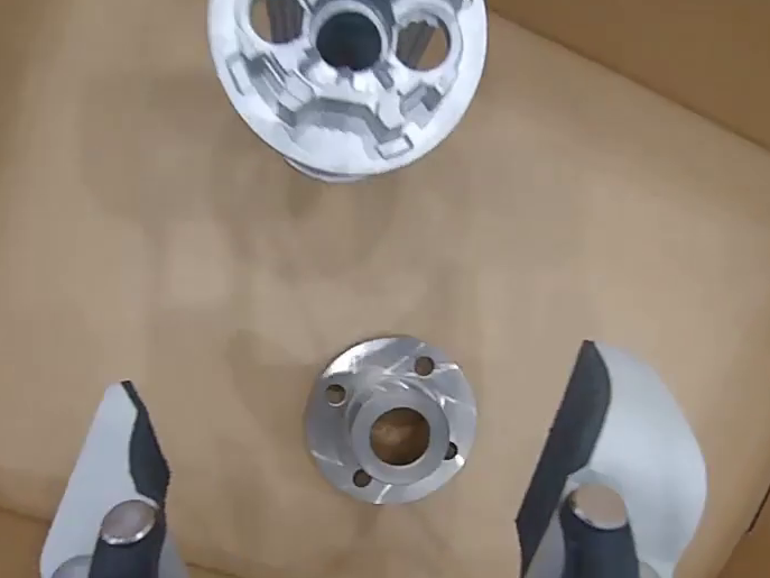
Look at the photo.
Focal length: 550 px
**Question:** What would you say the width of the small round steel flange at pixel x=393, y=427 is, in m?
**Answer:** Around 0.056 metres, I'd say.

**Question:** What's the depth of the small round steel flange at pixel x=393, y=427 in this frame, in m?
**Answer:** It's about 0.185 metres away.

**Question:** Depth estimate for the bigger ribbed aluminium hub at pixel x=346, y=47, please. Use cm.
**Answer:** 10.8 centimetres from the camera.

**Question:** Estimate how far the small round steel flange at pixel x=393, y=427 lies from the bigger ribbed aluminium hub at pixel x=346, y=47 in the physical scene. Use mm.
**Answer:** Just about 117 millimetres.

